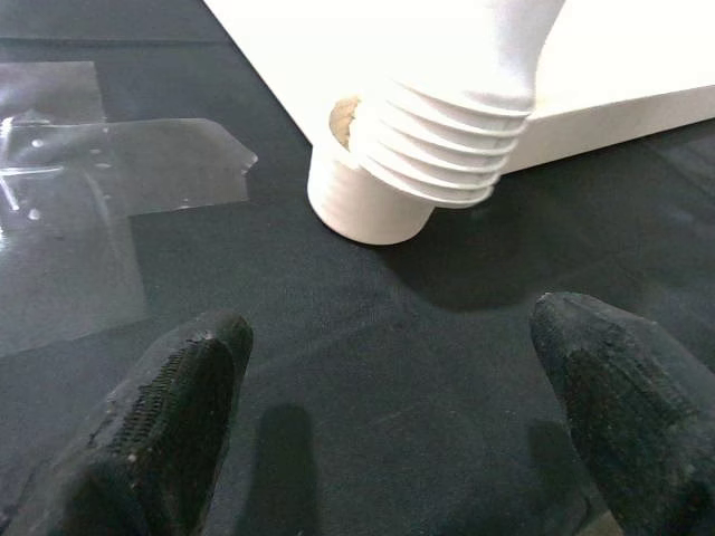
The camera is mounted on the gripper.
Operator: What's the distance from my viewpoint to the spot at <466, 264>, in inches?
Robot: 8.1
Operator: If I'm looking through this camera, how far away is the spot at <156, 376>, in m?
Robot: 0.069
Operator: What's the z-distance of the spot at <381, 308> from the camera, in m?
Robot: 0.178
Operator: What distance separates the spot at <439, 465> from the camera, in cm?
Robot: 14.7
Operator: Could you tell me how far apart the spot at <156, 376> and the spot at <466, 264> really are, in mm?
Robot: 159
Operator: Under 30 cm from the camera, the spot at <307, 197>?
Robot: yes
